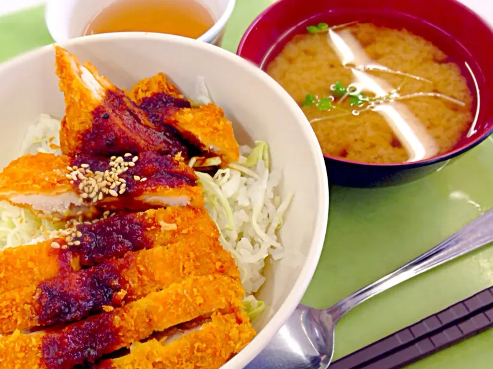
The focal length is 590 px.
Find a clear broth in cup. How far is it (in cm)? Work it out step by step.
Position in the image: (153, 16)
Endpoints: (88, 22), (211, 15)
Size in the image = √((211 − 88)² + (22 − 15)²) = 123 px
True size ≈ 6.9 cm
Distance = focal length × true size ÷ size in the image = 590 × 6.9 ÷ 123 = 33.1 cm
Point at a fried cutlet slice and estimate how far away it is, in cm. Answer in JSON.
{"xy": [112, 327], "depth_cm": 21.3}
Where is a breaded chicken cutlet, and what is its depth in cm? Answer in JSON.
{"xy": [114, 255], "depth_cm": 22.8}
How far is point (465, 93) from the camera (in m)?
0.288
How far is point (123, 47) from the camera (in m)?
0.253
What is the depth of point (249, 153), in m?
0.258
